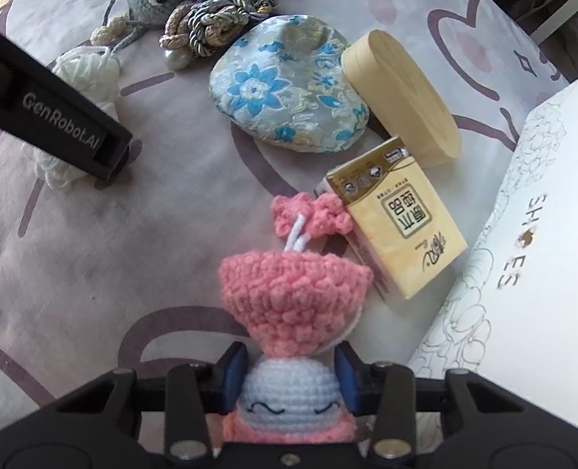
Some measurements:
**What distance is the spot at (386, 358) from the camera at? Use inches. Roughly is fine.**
About 7in

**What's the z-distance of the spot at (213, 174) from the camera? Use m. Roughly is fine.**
About 0.18m

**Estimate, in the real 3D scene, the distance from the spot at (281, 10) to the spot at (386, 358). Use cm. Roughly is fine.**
About 25cm

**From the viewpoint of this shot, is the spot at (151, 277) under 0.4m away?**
Yep

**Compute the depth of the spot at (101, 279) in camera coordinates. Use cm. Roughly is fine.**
About 16cm

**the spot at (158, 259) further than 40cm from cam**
Nope

